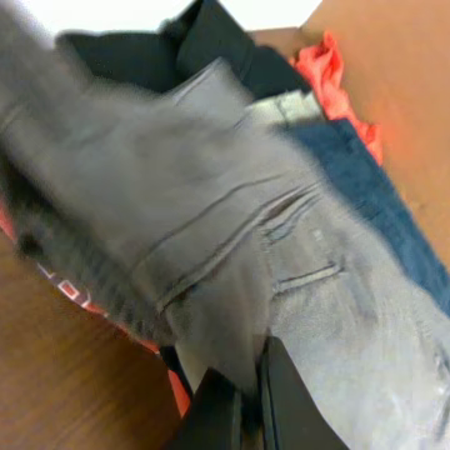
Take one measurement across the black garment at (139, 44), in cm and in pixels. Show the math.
Real size ≈ 19.3 cm
Edge pixels: (56, 40), (276, 51)
Apparent size = √((276 - 56)² + (51 - 40)²) = 220 px
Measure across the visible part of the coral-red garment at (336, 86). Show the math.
Real size ≈ 14.9 cm
Edge pixels: (310, 46), (382, 155)
Apparent size = √((382 - 310)² + (155 - 46)²) = 131 px
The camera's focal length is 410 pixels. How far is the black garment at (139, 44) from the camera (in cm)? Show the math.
Distance from the camera = focal length · real size / apparent size = 410 · 19.3 / 220 = 36.0 cm
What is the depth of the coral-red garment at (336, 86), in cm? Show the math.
Distance from the camera = focal length · real size / apparent size = 410 · 14.9 / 131 = 46.6 cm
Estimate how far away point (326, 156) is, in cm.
35.1
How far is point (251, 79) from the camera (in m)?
0.36
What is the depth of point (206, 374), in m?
0.08
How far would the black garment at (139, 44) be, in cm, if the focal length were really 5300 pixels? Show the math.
Distance from the camera = focal length · real size / apparent size = 5300 · 19.3 / 220 = 465.0 cm
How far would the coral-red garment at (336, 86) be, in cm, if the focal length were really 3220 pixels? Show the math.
Distance from the camera = focal length · real size / apparent size = 3220 · 14.9 / 131 = 366.2 cm
